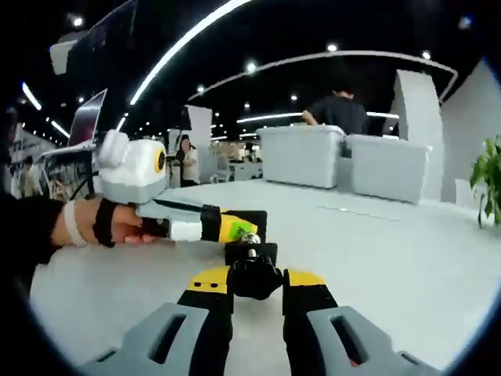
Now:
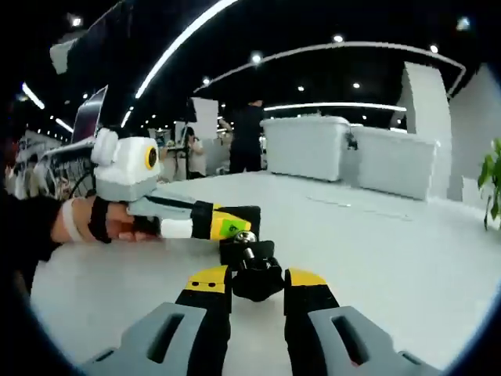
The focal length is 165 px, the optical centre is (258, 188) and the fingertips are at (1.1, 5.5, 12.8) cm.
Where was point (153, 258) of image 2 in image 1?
[157, 261]
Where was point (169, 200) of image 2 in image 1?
[176, 204]
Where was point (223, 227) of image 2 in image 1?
[232, 230]
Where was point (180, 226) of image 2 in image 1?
[190, 229]
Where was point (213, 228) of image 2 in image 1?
[222, 230]
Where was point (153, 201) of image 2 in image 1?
[161, 204]
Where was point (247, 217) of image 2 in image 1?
[254, 220]
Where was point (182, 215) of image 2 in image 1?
[192, 218]
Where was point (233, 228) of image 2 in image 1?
[241, 230]
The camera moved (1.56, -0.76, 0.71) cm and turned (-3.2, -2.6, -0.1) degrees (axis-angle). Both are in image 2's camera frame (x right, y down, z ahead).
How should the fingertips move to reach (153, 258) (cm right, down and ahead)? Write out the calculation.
Match in image 1: (157, 261)
Lens distortion: too large to triangulate
Estimated depth ~ 14.4 cm
Right of the camera ~ -11.7 cm
Down from the camera ~ 7.8 cm
From the fingertips = (right, down, depth) - fingertips = (-11.7, 7.8, 14.4) - (1.1, 5.5, 12.8) = (-12.8, 2.3, 1.6) cm
Is that point where the fingertips would close? no
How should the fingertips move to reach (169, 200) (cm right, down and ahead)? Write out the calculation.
Match in image 1: (176, 204)
Lens distortion: too large to triangulate
Estimated depth ~ 16.9 cm
Right of the camera ~ -10.1 cm
Down from the camera ~ 1.4 cm
From the fingertips = (right, down, depth) - fingertips = (-10.1, 1.4, 16.9) - (1.1, 5.5, 12.8) = (-11.2, -4.1, 4.1) cm
Is that point where the fingertips would close? no
